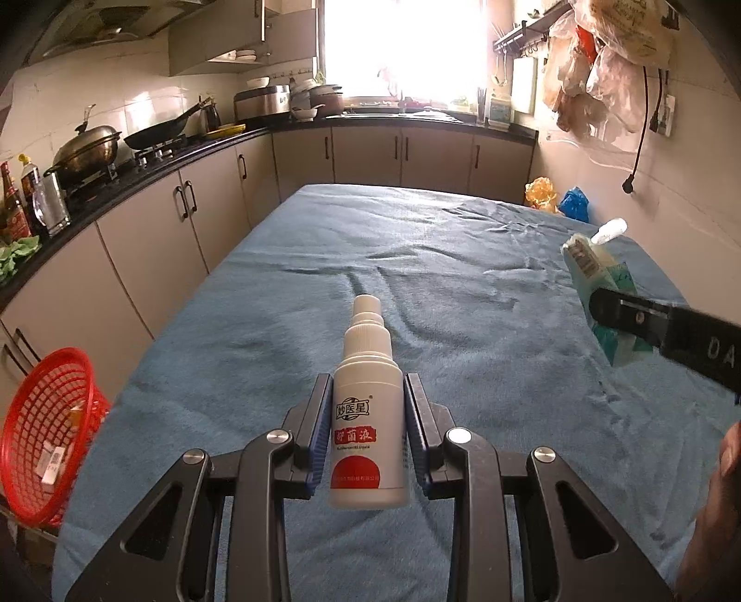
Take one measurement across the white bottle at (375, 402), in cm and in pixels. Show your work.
True span ≈ 2.7 cm
Endpoints: (333, 402), (403, 402)
Span in the image = 403 - 333 = 70 px
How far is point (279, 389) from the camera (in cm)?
17.3
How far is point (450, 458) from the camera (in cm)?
7.3
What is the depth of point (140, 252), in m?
0.67
